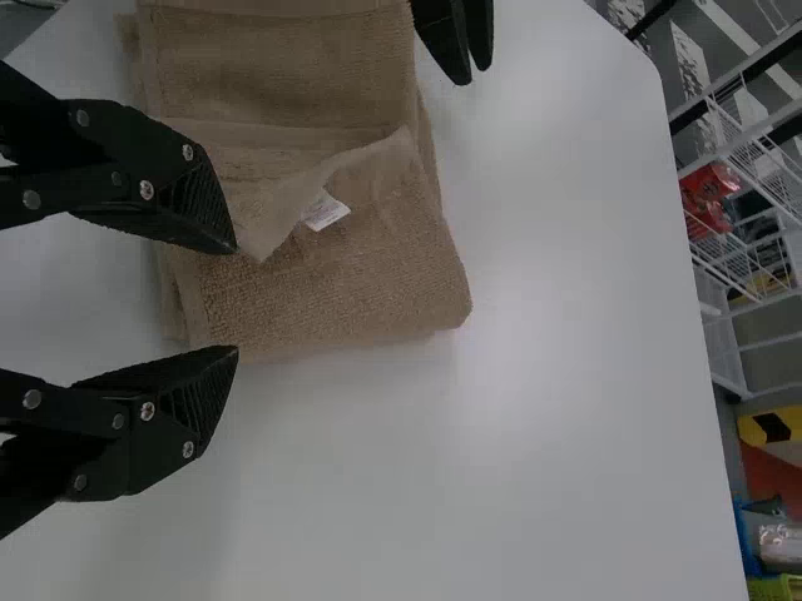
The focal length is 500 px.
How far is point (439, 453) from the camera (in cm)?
29.7
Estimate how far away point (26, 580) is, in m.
0.184
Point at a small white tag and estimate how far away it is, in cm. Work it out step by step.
Pixel: (327, 212)
Endpoints: (314, 229), (336, 201)
Apparent size = √((336 − 314)² + (229 − 201)²) = 36 px
Physical size ≈ 2.1 cm
Depth = focal length × physical size / apparent size = 500 × 2.1 / 36 = 29.2 cm
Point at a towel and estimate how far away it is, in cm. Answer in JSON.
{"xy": [296, 94], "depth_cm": 30.7}
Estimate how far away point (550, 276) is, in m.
0.419
